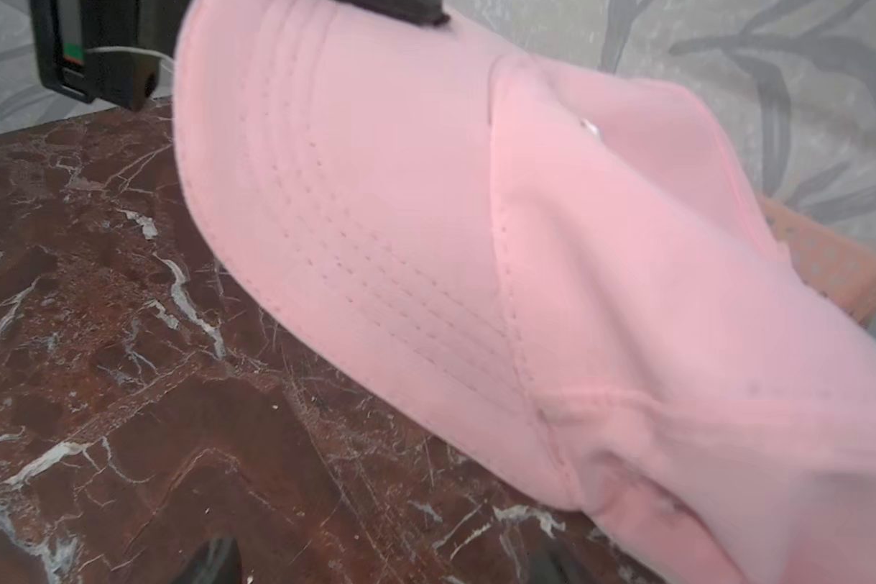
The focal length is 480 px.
three-part end effector move to the crown located at (678, 295): right 2.3 inches, up 1.6 inches, forward 1.0 inches
